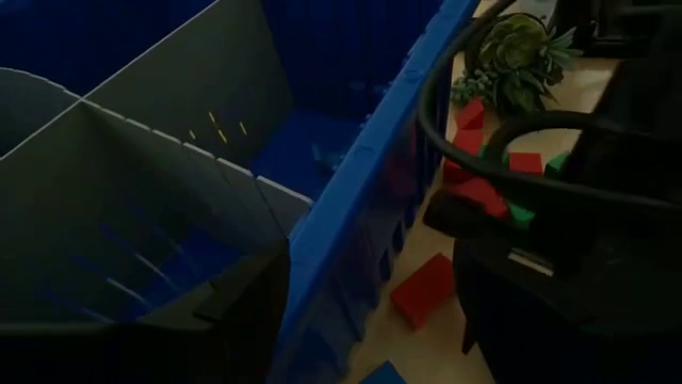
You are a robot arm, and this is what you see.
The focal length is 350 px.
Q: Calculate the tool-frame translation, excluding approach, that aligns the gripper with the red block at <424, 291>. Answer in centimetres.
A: 5.7 centimetres to the right; 11.9 centimetres down
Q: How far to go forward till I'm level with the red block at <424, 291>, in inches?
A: 5.8 inches
